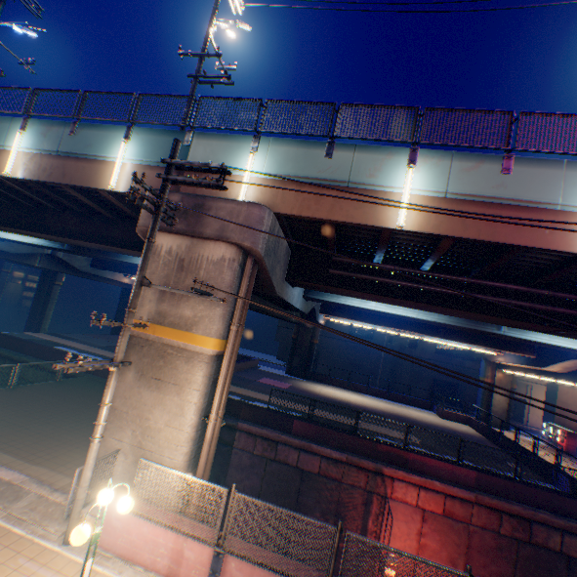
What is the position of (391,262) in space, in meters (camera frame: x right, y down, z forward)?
(4.08, -1.04, 12.47)

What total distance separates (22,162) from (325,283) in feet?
42.9

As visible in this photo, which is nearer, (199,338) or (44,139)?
(199,338)

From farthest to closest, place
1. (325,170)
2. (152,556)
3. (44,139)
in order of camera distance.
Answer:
(44,139) > (325,170) > (152,556)

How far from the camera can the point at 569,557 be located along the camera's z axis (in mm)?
13907

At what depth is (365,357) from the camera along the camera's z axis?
48246 mm

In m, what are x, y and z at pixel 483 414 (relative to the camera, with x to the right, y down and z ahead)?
(21.25, 13.73, 34.46)

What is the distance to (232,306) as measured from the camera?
9.37 m

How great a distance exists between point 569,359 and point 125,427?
2706 centimetres

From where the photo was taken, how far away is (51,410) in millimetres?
13267

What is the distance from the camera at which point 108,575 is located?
6444 mm

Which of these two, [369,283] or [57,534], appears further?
[369,283]

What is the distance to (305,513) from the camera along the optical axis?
16093mm

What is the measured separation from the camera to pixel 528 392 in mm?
43713

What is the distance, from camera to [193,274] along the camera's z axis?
9.32 m

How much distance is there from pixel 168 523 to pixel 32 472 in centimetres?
533

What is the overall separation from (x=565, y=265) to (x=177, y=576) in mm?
12878

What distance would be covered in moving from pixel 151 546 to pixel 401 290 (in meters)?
10.8

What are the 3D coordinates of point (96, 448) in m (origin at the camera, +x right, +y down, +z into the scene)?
(-4.51, 3.75, 7.20)

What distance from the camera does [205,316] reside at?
29.7 ft

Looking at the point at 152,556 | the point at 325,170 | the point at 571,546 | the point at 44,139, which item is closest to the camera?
the point at 152,556

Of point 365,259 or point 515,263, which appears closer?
point 515,263

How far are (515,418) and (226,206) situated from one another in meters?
53.6
